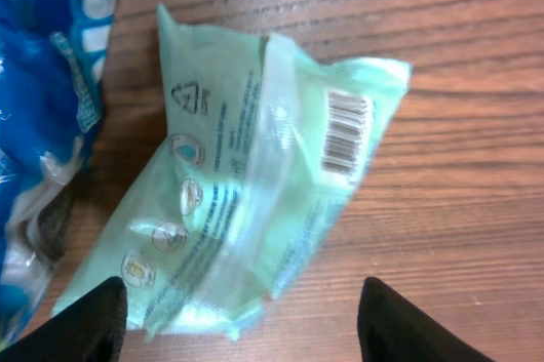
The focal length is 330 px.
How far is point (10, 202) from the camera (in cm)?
9.9
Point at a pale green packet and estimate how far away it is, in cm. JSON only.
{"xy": [247, 177], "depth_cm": 10.7}
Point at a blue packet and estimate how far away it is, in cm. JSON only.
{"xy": [1, 147], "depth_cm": 9.4}
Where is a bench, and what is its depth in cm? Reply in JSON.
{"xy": [483, 198], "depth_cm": 15.5}
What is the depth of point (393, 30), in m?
0.128
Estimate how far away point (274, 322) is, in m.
0.172
